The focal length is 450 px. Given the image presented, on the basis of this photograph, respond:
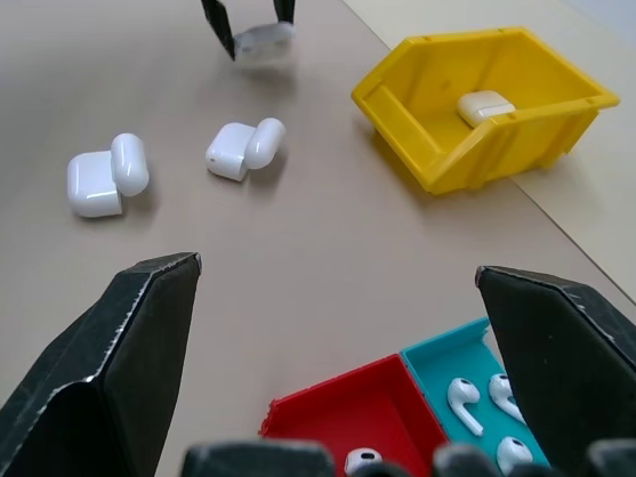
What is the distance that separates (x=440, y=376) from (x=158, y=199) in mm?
208

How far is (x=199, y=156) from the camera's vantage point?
331 millimetres

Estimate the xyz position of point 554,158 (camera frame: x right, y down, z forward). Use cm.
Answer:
(19.6, -6.7, 37.7)

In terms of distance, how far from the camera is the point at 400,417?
0.745 ft

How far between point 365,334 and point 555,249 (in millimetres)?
173

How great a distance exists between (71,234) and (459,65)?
334mm

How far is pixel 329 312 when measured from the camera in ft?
0.870

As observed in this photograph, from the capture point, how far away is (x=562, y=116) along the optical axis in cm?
33.2

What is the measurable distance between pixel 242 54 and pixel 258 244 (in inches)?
8.99

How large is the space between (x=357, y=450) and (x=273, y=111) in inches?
10.79

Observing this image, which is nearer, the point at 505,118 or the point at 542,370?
the point at 542,370

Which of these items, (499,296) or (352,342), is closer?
(499,296)

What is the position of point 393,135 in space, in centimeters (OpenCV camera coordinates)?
(5.7, -7.8, 34.5)

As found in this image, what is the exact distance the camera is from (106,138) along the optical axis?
1.072 ft

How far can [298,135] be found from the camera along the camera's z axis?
36.6 centimetres

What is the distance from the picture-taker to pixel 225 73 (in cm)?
40.3

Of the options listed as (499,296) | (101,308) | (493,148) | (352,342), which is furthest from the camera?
(493,148)

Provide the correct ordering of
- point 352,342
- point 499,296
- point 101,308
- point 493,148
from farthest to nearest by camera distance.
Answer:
point 493,148 > point 352,342 > point 499,296 > point 101,308

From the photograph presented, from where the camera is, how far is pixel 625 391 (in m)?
0.061

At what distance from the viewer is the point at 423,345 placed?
233 millimetres

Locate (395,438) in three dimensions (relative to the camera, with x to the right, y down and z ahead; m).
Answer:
(0.038, 0.099, 0.220)

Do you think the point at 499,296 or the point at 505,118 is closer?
the point at 499,296

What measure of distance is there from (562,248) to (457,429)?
0.179 m
